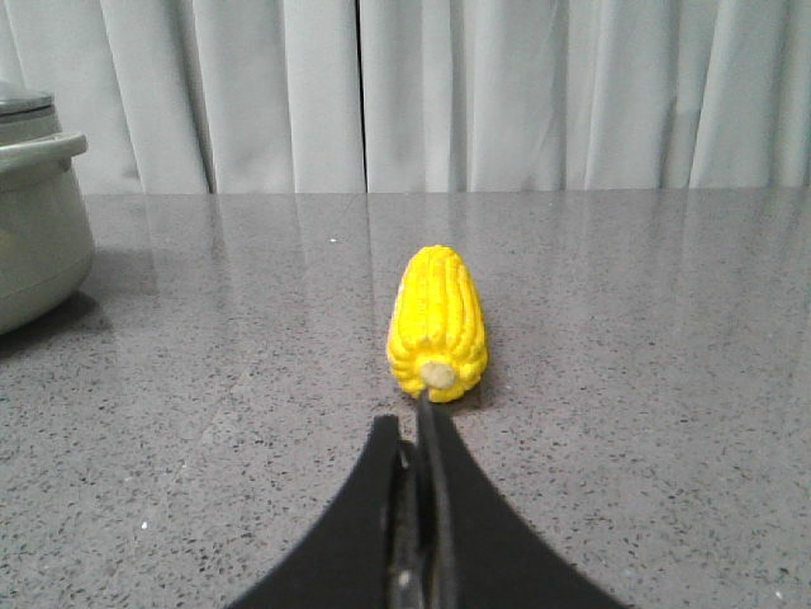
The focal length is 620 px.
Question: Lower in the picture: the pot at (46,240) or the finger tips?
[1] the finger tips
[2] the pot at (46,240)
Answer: [1] the finger tips

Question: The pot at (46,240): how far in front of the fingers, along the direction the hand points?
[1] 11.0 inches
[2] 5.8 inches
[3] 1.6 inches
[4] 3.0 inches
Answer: [1] 11.0 inches

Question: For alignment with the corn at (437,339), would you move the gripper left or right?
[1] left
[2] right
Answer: [2] right

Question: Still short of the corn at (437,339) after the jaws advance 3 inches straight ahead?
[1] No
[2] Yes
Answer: [2] Yes

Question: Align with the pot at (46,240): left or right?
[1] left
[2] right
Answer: [1] left

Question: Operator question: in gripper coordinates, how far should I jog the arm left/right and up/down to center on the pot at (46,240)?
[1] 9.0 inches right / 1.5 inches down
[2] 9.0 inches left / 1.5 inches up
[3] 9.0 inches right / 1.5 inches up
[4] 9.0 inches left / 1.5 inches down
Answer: [4] 9.0 inches left / 1.5 inches down

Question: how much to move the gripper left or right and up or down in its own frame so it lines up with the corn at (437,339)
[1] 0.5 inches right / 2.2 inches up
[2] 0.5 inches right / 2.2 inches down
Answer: [2] 0.5 inches right / 2.2 inches down

